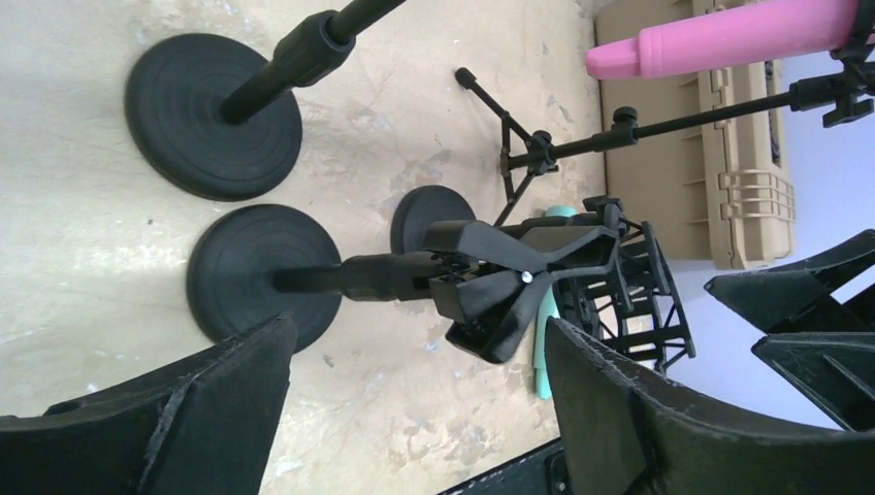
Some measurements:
What's the remaining forward stroke to the pink microphone (m)? Roughly is fine. Number only. -> 0.18
What left-right shift would put the TCP in line with the pink microphone (m)? Roughly is fine. Number only. Positive means right. -> 0.19
